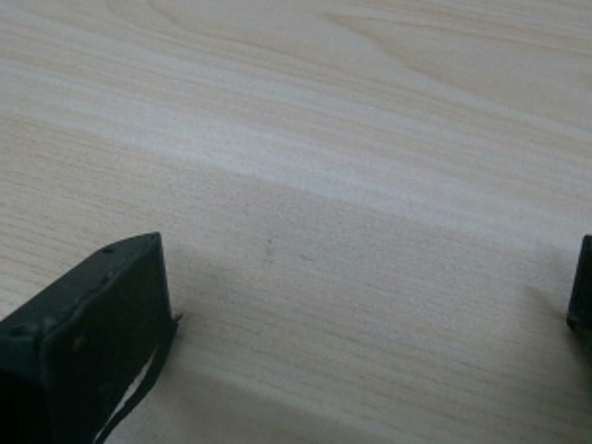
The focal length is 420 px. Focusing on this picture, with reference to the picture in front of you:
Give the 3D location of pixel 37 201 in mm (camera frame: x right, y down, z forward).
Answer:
(-70, -6, 121)

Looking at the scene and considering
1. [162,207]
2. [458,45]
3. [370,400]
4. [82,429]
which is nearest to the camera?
[82,429]

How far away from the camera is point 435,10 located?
0.147 metres

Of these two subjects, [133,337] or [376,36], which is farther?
[376,36]

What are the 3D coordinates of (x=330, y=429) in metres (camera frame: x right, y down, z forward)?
(0.007, 0.044, 0.089)

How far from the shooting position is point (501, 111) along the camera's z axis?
4.90 inches

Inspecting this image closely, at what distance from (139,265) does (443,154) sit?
86 millimetres

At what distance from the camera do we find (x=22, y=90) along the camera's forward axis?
14.1 cm

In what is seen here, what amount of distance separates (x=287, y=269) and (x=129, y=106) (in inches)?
2.91

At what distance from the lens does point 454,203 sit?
11.2cm

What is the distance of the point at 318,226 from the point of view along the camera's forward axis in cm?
11.1

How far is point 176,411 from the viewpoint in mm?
94

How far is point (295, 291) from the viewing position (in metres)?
0.104

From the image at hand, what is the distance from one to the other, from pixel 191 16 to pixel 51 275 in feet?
0.324

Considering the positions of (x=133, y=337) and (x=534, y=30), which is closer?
(x=133, y=337)

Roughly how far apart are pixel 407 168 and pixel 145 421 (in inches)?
3.52

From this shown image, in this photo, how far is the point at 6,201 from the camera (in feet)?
0.399

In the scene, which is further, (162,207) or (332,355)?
(162,207)

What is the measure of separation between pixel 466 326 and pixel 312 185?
53 mm

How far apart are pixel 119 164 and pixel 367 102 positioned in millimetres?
75

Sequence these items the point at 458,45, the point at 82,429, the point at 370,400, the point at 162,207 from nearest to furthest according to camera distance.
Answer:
1. the point at 82,429
2. the point at 370,400
3. the point at 162,207
4. the point at 458,45

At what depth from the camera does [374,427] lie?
0.089 m

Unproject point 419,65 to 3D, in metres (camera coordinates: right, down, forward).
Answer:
(0.040, -0.051, 0.135)
